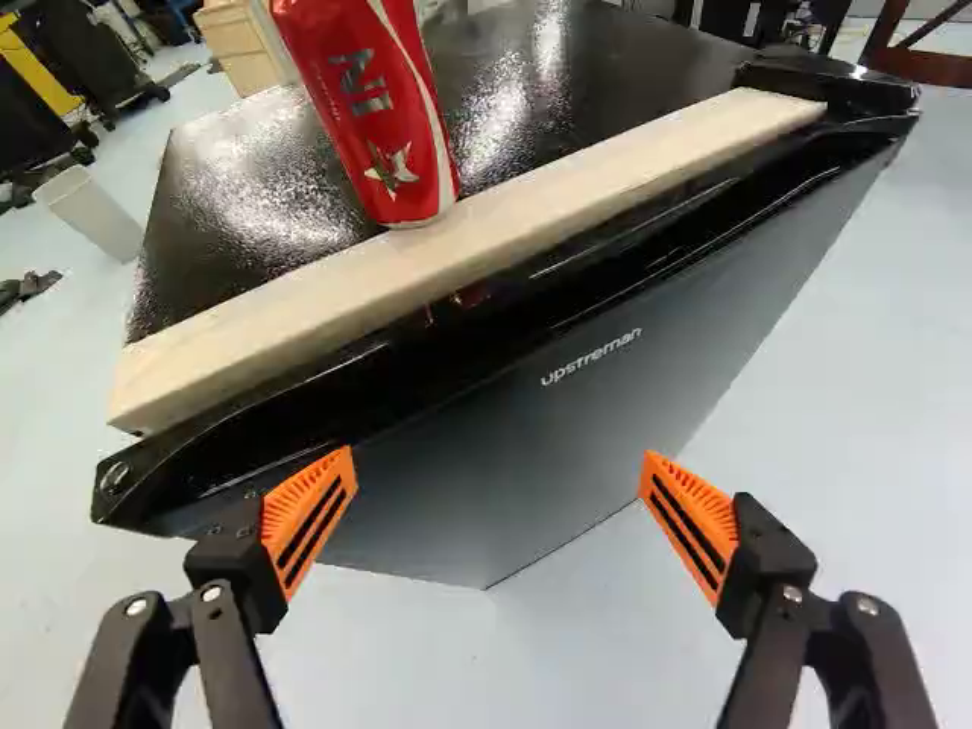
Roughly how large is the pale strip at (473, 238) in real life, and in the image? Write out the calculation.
Physical size ≈ 41.7 cm
Endpoints: (111, 402), (787, 97)
Size in the image = √((787 − 111)² + (402 − 97)²) = 742 px
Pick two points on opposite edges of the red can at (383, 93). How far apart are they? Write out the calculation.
Physical size ≈ 5.3 cm
Endpoints: (324, 122), (430, 72)
Size in the image = √((430 − 324)² + (122 − 72)²) = 117 px
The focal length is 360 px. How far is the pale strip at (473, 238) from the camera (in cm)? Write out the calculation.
Distance from the camera = focal length × physical size ÷ size in the image = 360 × 41.7 ÷ 742 = 20.2 cm
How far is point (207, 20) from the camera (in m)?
2.19
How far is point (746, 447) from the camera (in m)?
0.88
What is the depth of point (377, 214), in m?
0.20
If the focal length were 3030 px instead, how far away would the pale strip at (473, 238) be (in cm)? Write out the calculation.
Distance from the camera = focal length × physical size ÷ size in the image = 3030 × 41.7 ÷ 742 = 170.3 cm
